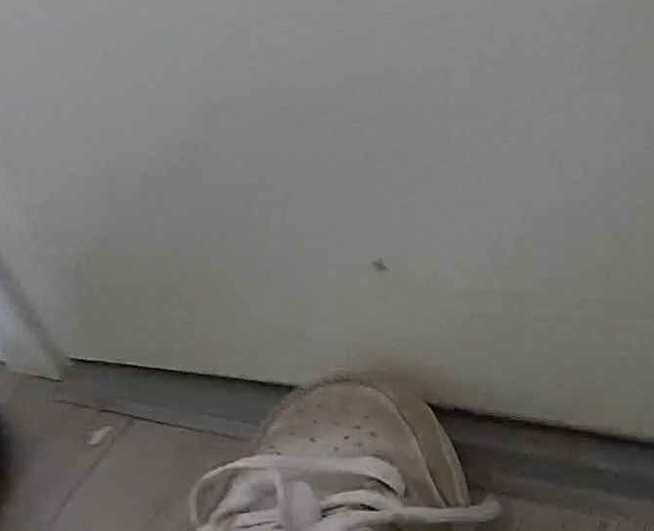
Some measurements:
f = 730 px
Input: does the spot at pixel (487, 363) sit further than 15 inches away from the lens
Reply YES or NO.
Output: NO
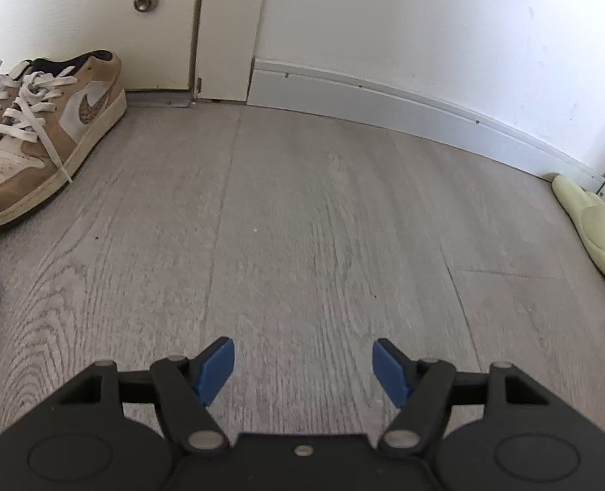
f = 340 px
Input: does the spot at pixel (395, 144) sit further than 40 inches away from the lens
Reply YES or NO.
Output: NO
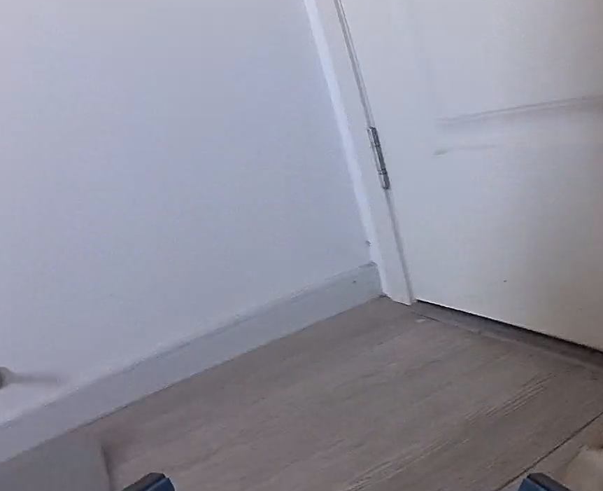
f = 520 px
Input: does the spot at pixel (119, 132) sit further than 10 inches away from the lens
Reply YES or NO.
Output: YES
